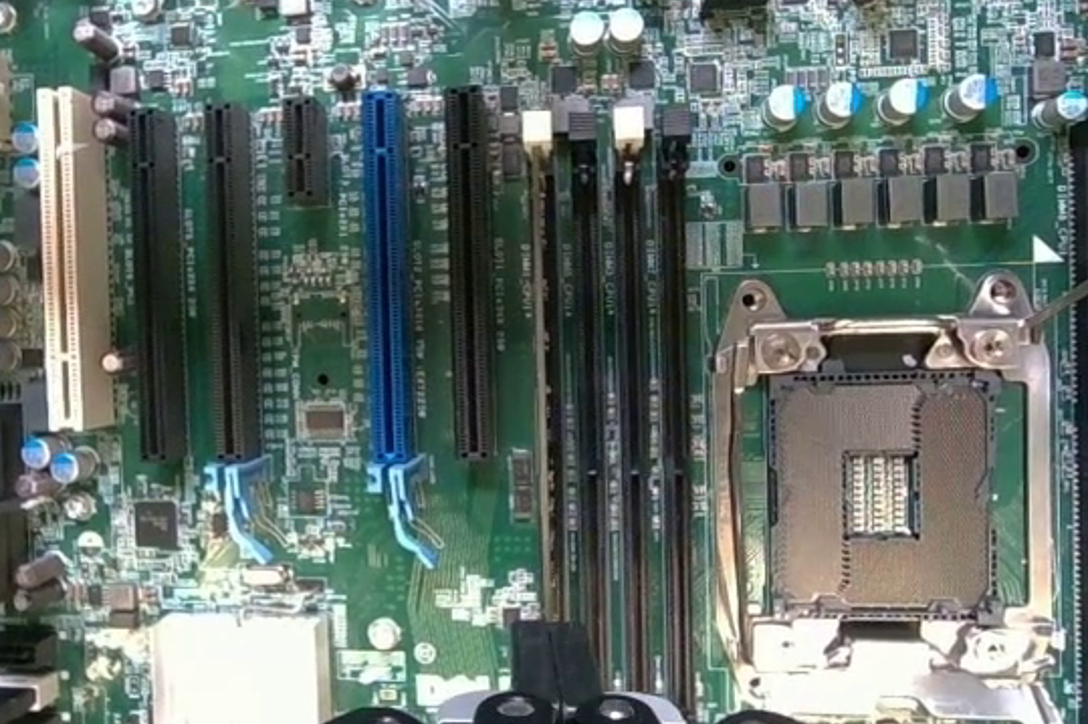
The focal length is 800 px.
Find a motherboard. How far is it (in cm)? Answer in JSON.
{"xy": [328, 317], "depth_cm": 20.4}
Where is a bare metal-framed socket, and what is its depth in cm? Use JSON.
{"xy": [893, 480], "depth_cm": 18.7}
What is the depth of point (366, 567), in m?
0.204
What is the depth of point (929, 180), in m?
0.182
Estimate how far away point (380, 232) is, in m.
0.193
